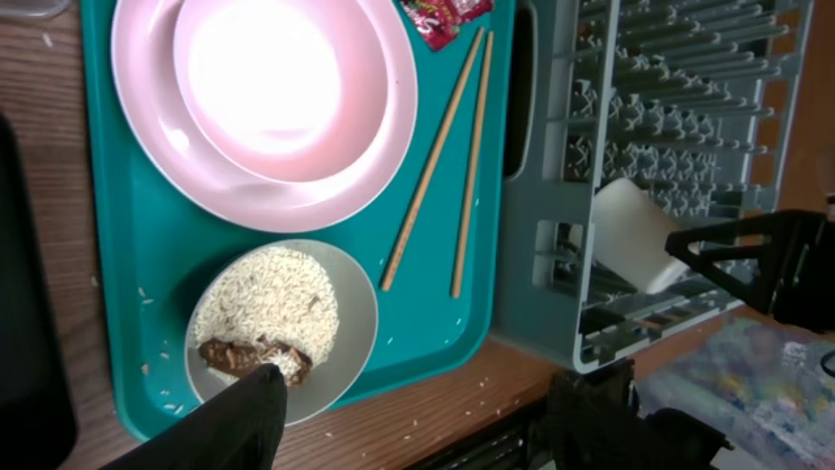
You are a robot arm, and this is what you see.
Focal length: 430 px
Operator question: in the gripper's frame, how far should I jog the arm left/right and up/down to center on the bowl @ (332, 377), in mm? Left: 61 millimetres, down: 149 millimetres
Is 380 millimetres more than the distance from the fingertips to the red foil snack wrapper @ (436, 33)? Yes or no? Yes
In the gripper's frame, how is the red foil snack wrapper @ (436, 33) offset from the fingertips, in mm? Right: 14 millimetres, up: 69 millimetres, forward: 293 millimetres
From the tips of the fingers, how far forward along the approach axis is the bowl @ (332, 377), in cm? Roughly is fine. 15 centimetres
